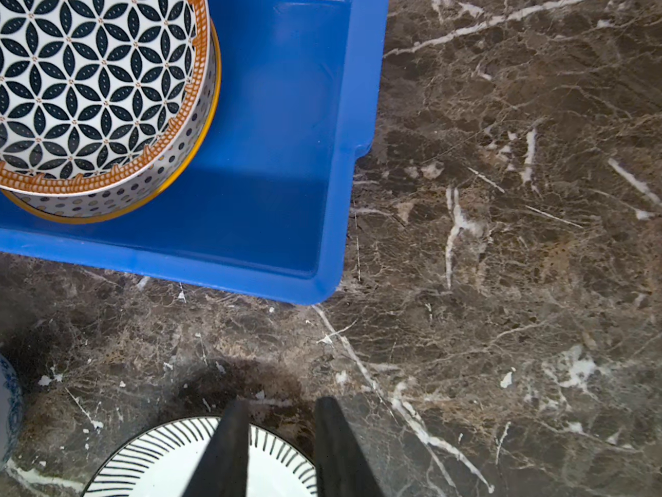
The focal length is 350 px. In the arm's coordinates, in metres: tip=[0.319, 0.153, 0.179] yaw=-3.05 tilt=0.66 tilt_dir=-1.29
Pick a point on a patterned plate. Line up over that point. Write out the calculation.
Patterned plate: at (37, 51)
Spot straight below the gripper: (311, 335)
Gap right in the picture ≈ -0.169 m
Gap up in the picture ≈ 0.175 m
Picture right, in the arm's axes = (cos(yaw), sin(yaw)) = (cos(-3.05), sin(-3.05)) = (-0.996, -0.091)
Picture up, in the arm's axes = (-sin(yaw), cos(yaw)) = (0.091, -0.996)
Move = gap right × picture right + gap up × picture up = -0.169 × (-0.996, -0.091) + 0.175 × (0.091, -0.996) = (0.184, -0.159) m
Target = tip + move = (0.319, 0.153) + (0.184, -0.159) = (0.503, -0.006) m
Length of the move = √(0.184² + (-0.159)²) = 0.243 m
Lined up to begin with (within 0.02 m)? 0.243 ≥ 0.02, so no
